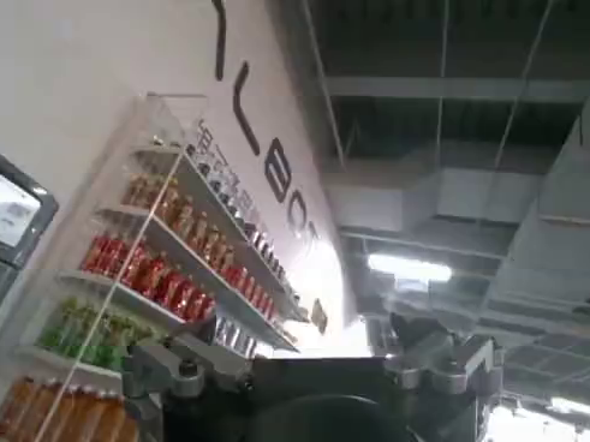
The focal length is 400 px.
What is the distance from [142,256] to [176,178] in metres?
0.460

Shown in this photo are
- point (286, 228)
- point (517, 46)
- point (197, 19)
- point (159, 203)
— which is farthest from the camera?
point (286, 228)

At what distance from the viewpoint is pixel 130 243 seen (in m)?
1.979

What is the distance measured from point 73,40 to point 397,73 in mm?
3195

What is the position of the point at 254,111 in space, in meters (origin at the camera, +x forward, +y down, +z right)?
(3.754, -1.030, -0.387)

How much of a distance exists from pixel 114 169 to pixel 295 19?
306.5cm

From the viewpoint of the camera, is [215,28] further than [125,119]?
Yes

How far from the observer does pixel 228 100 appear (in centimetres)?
328.4

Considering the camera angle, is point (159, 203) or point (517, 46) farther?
point (517, 46)

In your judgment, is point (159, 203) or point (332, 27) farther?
point (332, 27)

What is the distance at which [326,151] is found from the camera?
619.6 cm

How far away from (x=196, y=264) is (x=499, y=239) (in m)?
5.067

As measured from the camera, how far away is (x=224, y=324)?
3446 mm

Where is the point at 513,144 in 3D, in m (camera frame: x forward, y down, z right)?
(4.863, -0.923, 2.651)

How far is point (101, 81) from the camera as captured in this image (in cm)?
201.5

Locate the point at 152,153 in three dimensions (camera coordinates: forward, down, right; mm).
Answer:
(2080, -355, -753)

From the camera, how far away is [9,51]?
1561 millimetres

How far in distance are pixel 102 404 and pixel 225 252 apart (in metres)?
1.188

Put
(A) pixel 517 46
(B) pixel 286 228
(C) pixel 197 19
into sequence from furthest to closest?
1. (B) pixel 286 228
2. (A) pixel 517 46
3. (C) pixel 197 19

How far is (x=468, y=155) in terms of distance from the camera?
16.698ft

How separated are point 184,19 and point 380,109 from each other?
11.859ft

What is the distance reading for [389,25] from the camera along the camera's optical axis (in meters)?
4.551

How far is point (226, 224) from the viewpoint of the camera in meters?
2.724
